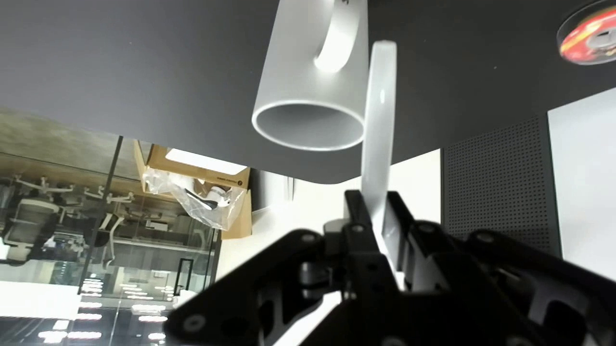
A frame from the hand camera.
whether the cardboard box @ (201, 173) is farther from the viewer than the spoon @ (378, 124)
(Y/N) Y
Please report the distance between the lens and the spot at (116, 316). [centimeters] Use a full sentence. The spot at (116, 316) lies at roughly 432 cm from the camera.
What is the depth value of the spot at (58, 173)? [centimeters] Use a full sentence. In camera coordinates, the spot at (58, 173) has a depth of 426 cm.
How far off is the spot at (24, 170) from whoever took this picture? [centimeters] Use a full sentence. The depth of the spot at (24, 170) is 428 cm.
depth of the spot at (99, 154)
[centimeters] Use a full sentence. The scene depth at the spot at (99, 154) is 355 cm.
